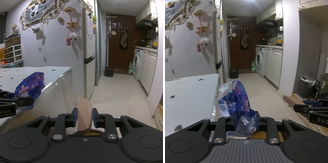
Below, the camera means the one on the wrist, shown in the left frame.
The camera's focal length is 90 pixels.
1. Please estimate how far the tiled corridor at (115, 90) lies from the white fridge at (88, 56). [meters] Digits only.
0.98
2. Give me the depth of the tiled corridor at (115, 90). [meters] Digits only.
1.81
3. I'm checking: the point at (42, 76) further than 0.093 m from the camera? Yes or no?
yes
